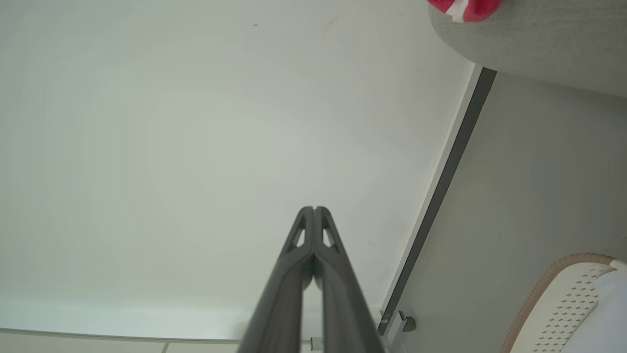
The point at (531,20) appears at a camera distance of 20.2 centimeters.
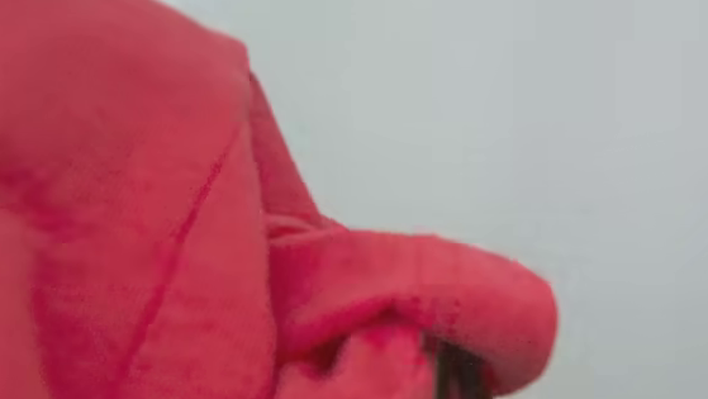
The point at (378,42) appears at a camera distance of 80.3 centimeters.
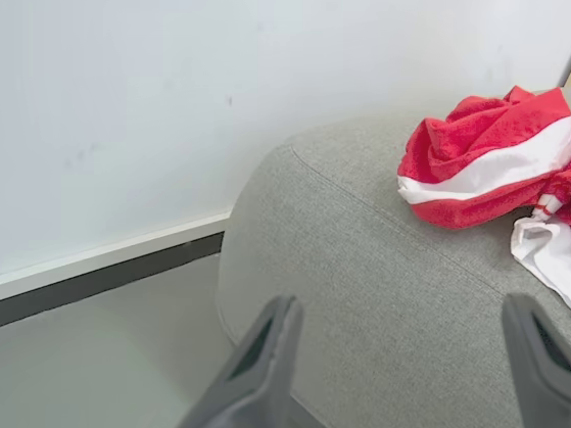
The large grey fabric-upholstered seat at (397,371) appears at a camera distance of 38.5 centimeters.
